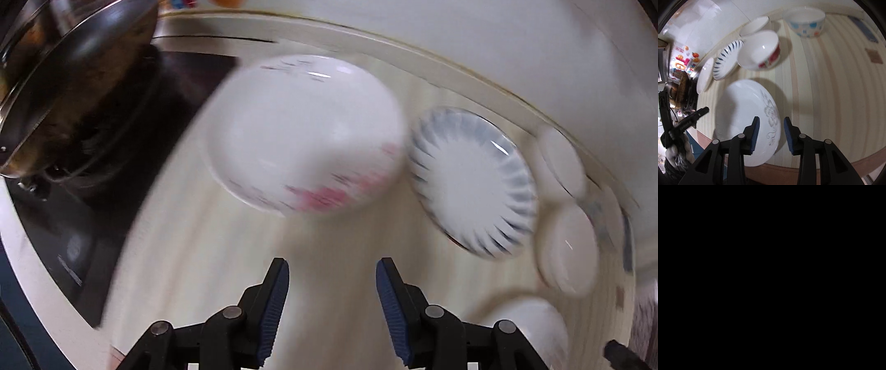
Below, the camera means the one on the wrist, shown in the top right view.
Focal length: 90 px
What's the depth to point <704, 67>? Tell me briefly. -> The camera is 15.3 in from point <704, 67>.
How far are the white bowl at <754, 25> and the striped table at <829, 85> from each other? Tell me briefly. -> ~11.6 in
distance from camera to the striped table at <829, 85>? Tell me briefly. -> The depth is 5.6 in.
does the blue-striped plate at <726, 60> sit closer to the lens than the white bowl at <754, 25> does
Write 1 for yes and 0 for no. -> 0
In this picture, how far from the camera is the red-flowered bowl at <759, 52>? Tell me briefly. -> 9.2 in, roughly.
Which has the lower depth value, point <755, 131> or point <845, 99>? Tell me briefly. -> Point <755, 131> is closest.
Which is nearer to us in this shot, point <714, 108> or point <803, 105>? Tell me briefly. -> Pretty sure it's point <803, 105>.
